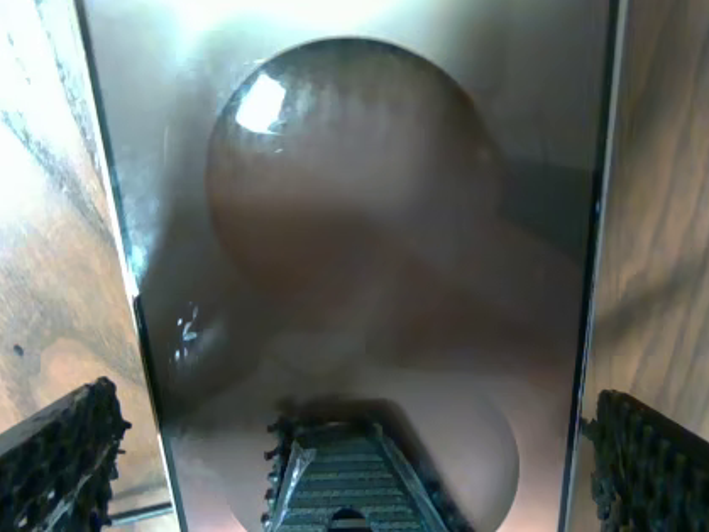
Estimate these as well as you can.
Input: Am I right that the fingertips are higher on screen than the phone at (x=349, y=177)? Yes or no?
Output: no
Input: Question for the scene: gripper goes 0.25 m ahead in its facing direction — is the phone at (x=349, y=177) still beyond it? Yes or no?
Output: no
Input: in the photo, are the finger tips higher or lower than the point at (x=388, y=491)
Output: higher
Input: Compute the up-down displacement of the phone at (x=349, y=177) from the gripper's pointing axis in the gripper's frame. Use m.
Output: up by 0.007 m
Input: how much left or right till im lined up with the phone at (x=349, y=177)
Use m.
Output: left by 0.006 m
